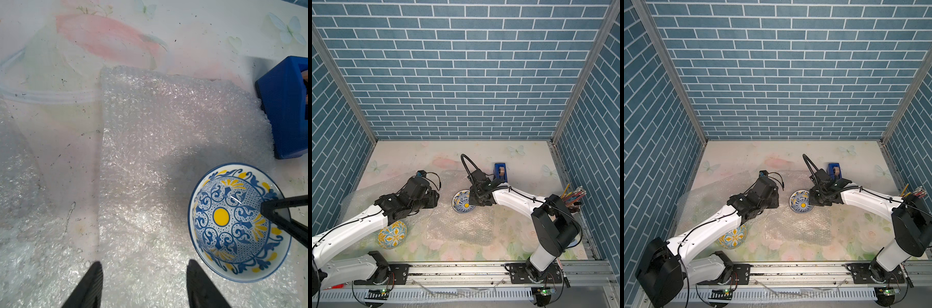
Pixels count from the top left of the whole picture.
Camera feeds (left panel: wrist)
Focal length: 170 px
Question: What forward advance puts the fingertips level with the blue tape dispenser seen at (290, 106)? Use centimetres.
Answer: 23.3 centimetres along the approach axis.

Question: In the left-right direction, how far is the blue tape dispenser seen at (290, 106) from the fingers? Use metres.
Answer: For the blue tape dispenser seen at (290, 106): 0.242 metres to the right.

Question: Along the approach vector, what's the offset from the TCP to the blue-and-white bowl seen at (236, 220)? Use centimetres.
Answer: 11.1 centimetres or so.

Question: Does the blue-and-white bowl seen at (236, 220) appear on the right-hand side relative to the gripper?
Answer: Yes.

